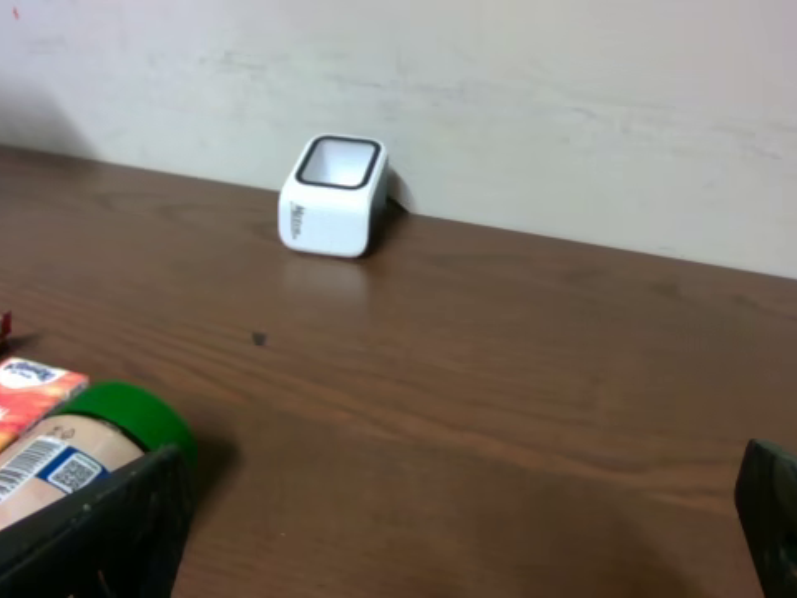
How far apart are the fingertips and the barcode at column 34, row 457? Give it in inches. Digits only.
8.1
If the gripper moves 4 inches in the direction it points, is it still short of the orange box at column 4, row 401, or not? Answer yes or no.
yes
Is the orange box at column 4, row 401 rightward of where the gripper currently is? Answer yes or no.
no
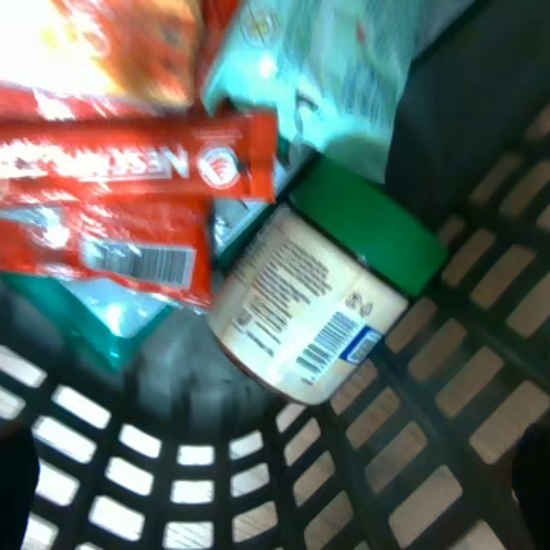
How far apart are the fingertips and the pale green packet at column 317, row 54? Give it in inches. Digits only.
6.0
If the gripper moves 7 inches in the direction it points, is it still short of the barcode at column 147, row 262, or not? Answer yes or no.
no
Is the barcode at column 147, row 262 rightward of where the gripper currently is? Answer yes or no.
no
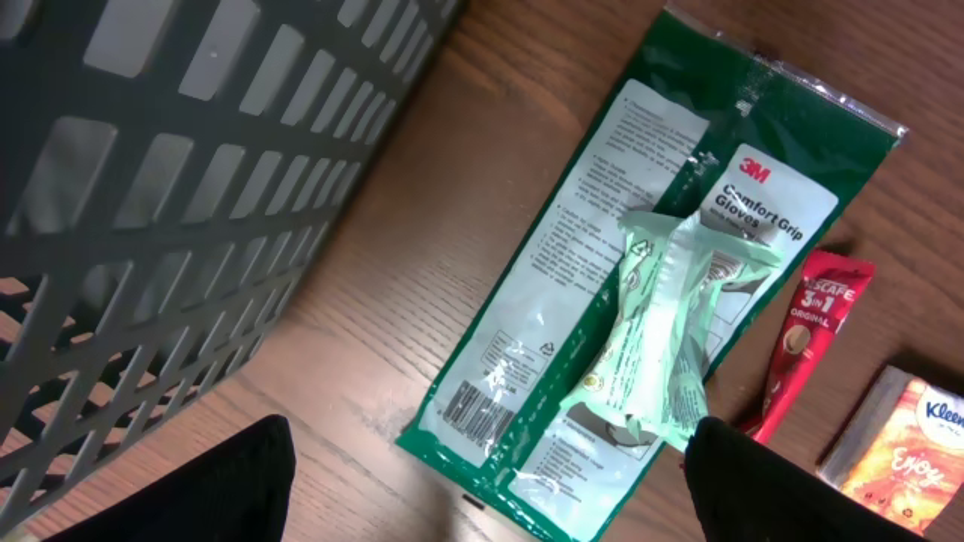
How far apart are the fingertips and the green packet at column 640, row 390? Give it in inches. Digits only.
6.8
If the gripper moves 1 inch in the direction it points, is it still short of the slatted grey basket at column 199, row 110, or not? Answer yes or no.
yes
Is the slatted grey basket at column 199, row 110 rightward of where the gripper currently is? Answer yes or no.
no
